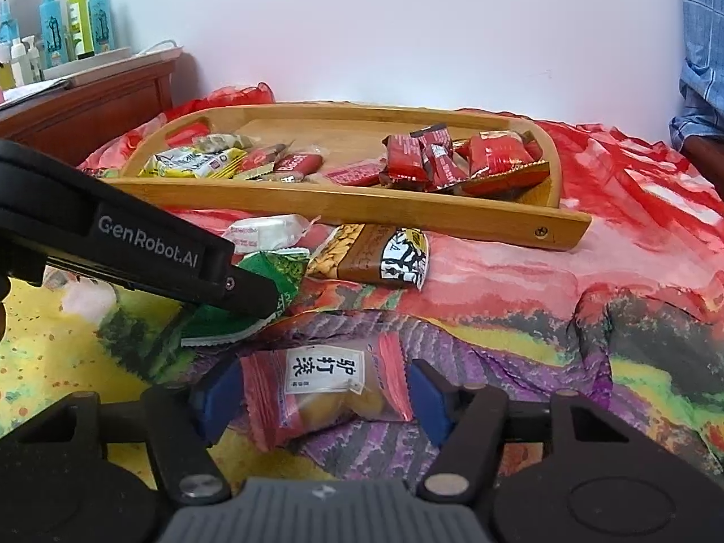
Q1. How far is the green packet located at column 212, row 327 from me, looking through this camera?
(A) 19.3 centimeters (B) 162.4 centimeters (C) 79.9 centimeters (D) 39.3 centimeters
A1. (A) 19.3 centimeters

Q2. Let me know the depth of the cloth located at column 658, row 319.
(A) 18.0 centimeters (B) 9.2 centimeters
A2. (A) 18.0 centimeters

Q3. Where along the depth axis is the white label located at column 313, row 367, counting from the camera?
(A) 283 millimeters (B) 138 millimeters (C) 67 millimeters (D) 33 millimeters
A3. (B) 138 millimeters

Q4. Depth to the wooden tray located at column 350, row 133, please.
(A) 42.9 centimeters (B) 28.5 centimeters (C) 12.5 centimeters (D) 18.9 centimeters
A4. (A) 42.9 centimeters

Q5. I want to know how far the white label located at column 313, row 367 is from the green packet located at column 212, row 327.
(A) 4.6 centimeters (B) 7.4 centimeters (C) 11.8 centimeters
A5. (B) 7.4 centimeters

